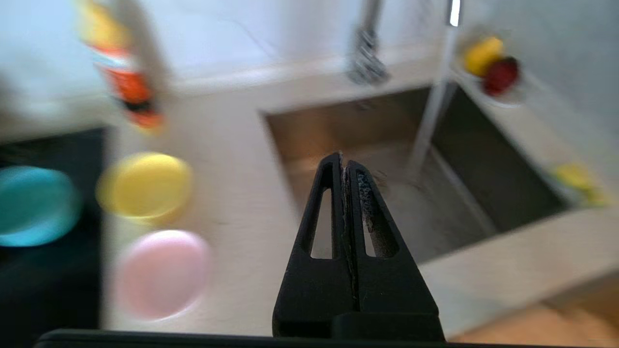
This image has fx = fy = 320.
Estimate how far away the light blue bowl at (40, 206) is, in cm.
48.0
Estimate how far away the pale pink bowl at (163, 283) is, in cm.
43.8
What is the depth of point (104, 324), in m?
0.412
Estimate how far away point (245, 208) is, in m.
0.538
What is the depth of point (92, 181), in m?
0.536
